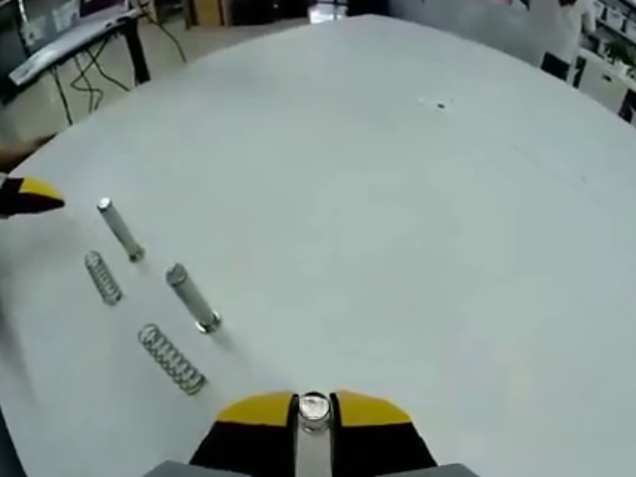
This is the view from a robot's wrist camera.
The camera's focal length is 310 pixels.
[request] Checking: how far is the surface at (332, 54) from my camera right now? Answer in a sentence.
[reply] Measured from the camera, the surface at (332, 54) is 54.4 centimetres away.
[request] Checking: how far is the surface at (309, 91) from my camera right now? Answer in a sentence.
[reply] Measured from the camera, the surface at (309, 91) is 41.7 centimetres away.
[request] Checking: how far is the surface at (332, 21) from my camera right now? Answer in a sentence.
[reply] Measured from the camera, the surface at (332, 21) is 79.8 centimetres away.
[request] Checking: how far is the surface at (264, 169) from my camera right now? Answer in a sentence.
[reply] Measured from the camera, the surface at (264, 169) is 29.3 centimetres away.
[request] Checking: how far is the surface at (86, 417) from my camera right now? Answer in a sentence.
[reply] Measured from the camera, the surface at (86, 417) is 13.8 centimetres away.
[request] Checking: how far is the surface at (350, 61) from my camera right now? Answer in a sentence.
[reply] Measured from the camera, the surface at (350, 61) is 51.3 centimetres away.
